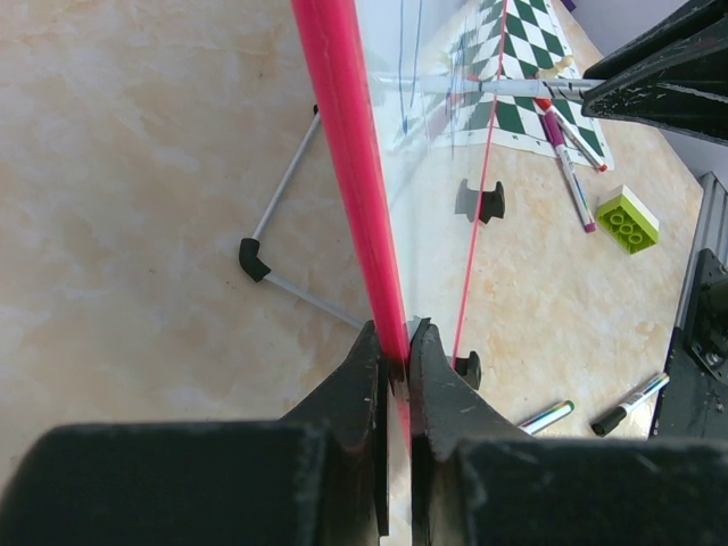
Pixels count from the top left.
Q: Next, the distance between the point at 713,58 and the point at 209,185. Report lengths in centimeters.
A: 26.4 cm
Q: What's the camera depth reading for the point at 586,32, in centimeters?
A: 74.0 cm
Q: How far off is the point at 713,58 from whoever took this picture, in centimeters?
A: 20.5 cm
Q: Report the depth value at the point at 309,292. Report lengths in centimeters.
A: 30.2 cm
